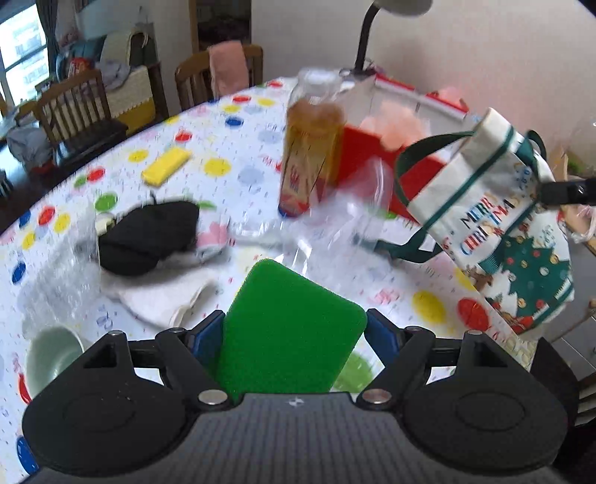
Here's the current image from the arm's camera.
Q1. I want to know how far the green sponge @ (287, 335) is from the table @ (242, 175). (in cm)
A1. 32.1 cm

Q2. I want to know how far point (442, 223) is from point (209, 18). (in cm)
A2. 419.7 cm

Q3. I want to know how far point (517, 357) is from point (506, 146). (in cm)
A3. 25.5 cm

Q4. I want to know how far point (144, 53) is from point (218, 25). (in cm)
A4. 177.7 cm

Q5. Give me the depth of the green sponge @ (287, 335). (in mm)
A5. 131 mm

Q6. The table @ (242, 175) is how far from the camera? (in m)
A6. 0.404 m

